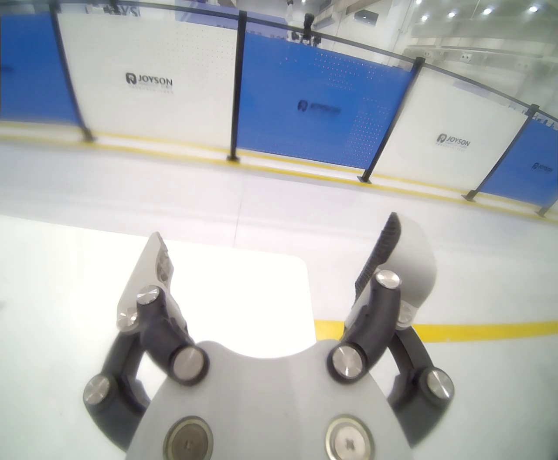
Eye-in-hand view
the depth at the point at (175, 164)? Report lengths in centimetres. 181.4
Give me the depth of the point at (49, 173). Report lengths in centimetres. 147.3
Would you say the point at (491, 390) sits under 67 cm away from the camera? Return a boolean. False
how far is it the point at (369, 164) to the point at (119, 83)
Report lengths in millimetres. 2446
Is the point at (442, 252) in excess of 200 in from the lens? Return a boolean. False
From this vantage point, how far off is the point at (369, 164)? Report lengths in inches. 88.5
